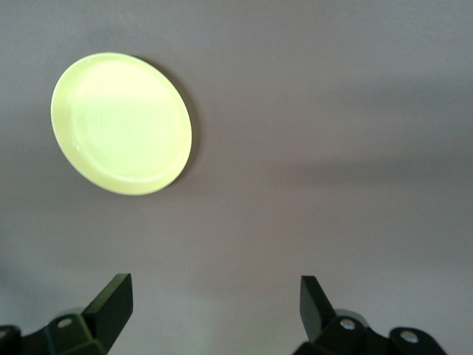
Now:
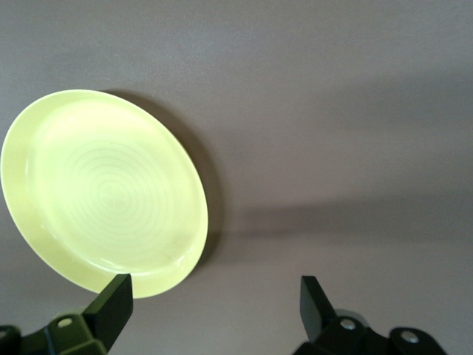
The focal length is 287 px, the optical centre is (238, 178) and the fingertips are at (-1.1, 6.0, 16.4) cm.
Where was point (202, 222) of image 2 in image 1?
[185, 148]
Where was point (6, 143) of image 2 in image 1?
[56, 87]
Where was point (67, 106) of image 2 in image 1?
[104, 63]
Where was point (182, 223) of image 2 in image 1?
[172, 148]
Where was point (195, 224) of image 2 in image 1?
[181, 149]
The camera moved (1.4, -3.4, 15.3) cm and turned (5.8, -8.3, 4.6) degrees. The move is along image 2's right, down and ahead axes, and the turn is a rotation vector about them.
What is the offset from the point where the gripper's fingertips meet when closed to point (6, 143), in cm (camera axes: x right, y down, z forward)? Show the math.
Same point in image 1: (56, 87)
Lens distortion: small
Without the rotation = (56, 87) rotated by (-5.8, 8.3, -4.6) degrees = (108, 135)
Parallax in x = 108 - 6 = 102 px
Pixels from centre = 108 - 238 = -130 px
Depth = (focal length * move right - pixels from centre * move ahead) / parallax = (287 * 1.4 - (-130) * 15.3) / 102 = (401.8 - (-1989)) / 102 = 2390.8 / 102 = 23.4 cm
Right of the camera ~ -19.2 cm
Down from the camera ~ -2.9 cm
Offset = (right, down, depth) - fingertips = (-19.2, -2.9, 23.4) - (-1.1, 6.0, 16.4) = (-18.1, -8.9, 7.0) cm
Between the fingers? no
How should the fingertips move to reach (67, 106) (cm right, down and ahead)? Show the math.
Same point in image 1: (104, 63)
Lens distortion: small
Without the rotation = (104, 63) rotated by (-5.8, 8.3, -4.6) degrees = (148, 109)
Parallax in x = 148 - 67 = 81 px
Pixels from centre = 148 - 238 = -90 px
Depth = (focal length * move right - pixels from centre * move ahead) / parallax = (287 * 1.4 - (-90) * 15.3) / 81 = (401.8 - (-1377)) / 81 = 1778.8 / 81 = 22.0 cm
Right of the camera = (x - centre x) * depth / focal length = (67 - 238) * 22.0 / 287 = -13.1 cm
Down from the camera = (y - centre y) * depth / focal length = (106 - 178) * 22.0 / 287 = -5.5 cm
Offset = (right, down, depth) - fingertips = (-13.1, -5.5, 22.0) - (-1.1, 6.0, 16.4) = (-12.0, -11.5, 5.6) cm
Between the fingers? no
